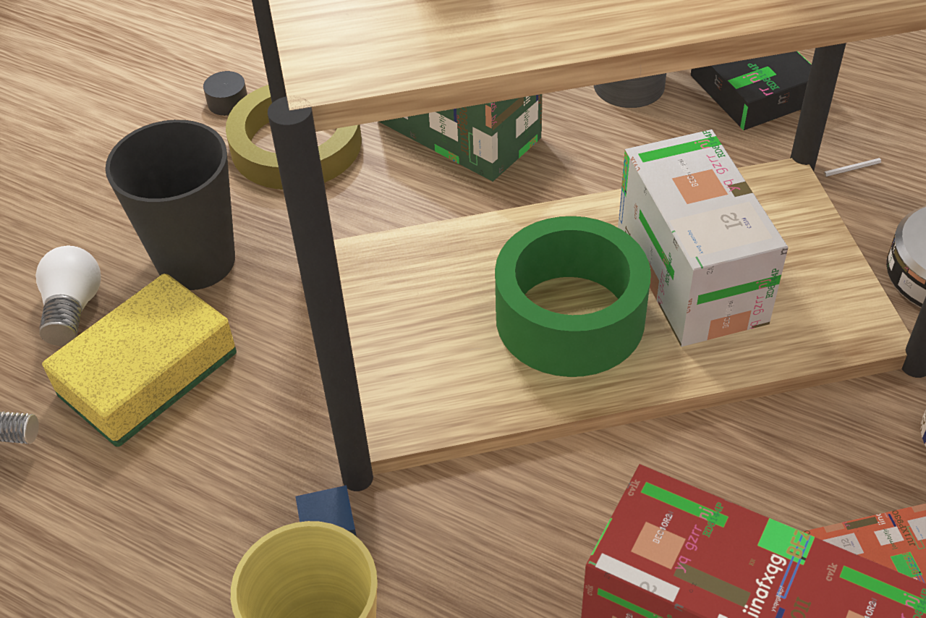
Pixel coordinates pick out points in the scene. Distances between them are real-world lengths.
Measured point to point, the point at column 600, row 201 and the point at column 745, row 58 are 0.335 metres apart.
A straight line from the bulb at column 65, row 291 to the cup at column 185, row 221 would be 0.103 metres long.
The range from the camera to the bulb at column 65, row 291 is 0.844 metres.
